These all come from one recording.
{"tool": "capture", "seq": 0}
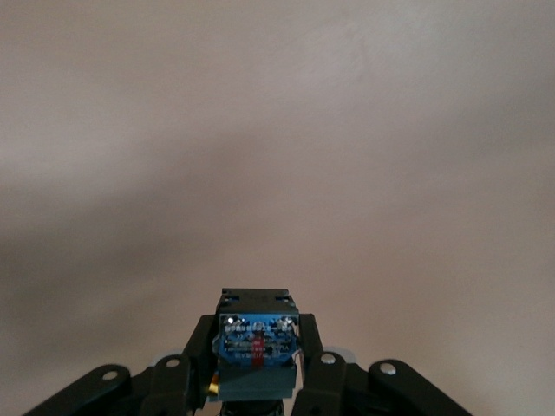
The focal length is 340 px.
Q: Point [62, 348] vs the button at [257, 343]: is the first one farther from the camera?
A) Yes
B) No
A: A)
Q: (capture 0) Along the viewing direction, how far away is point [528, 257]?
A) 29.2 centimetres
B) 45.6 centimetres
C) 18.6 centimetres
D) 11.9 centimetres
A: B)
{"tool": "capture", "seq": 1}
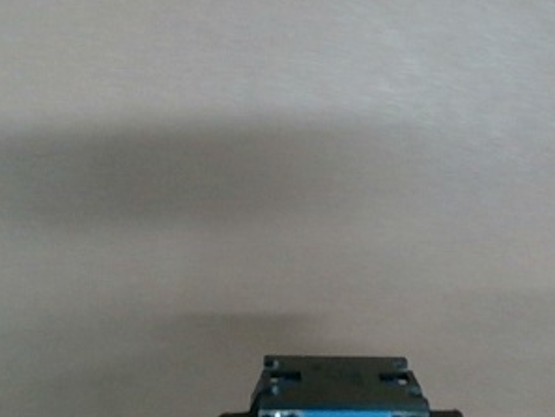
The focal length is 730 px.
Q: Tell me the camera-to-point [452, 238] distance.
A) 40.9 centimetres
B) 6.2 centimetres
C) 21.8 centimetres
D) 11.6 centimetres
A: C)
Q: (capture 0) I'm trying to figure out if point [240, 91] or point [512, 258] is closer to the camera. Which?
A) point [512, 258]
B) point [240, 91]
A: B)
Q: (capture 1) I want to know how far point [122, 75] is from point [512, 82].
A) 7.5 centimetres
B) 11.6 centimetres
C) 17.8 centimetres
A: B)
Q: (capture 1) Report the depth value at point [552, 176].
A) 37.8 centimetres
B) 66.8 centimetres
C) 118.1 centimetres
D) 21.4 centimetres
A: D)
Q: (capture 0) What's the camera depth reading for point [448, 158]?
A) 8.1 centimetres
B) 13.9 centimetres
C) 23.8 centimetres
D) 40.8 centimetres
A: D)
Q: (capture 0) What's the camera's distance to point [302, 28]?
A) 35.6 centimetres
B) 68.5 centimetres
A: A)
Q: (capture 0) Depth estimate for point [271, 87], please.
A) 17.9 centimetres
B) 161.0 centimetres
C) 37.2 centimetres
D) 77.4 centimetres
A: C)
